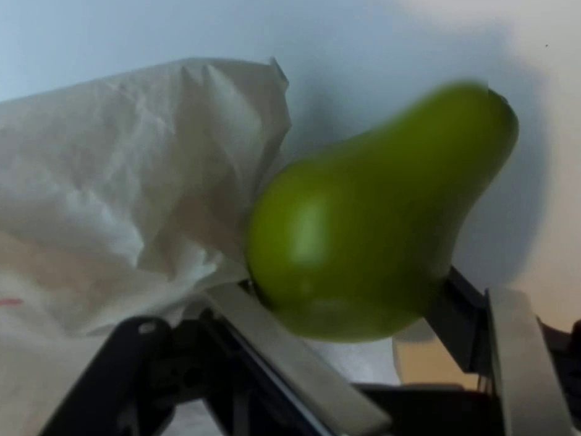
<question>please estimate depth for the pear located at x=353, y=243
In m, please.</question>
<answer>0.125</answer>
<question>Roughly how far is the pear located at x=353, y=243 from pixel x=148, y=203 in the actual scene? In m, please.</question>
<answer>0.060</answer>
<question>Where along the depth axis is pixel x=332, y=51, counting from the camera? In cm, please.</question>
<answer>18.7</answer>
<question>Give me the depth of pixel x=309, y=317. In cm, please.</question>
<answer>13.4</answer>
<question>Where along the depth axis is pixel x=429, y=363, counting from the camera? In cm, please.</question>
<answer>21.8</answer>
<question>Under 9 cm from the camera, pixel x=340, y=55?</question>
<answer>no</answer>
